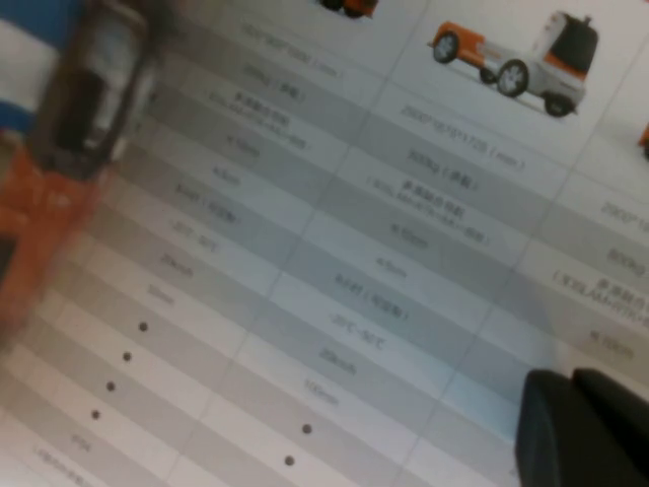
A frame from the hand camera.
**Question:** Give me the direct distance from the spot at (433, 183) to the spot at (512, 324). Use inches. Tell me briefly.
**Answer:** approx 1.3 inches

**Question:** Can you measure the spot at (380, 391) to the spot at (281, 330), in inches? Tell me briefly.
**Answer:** Somewhere around 1.0 inches.

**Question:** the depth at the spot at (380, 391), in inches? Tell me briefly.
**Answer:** 5.2 inches.

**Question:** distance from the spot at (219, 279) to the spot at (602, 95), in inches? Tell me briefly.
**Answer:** That's roughly 3.6 inches.

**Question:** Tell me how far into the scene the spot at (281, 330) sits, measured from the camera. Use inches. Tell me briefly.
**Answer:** 5.4 inches, roughly.

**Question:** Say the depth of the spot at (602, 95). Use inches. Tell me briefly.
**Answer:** Roughly 5.0 inches from the viewpoint.

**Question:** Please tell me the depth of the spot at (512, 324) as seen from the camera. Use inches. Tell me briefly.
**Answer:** I'd say 5.0 inches.

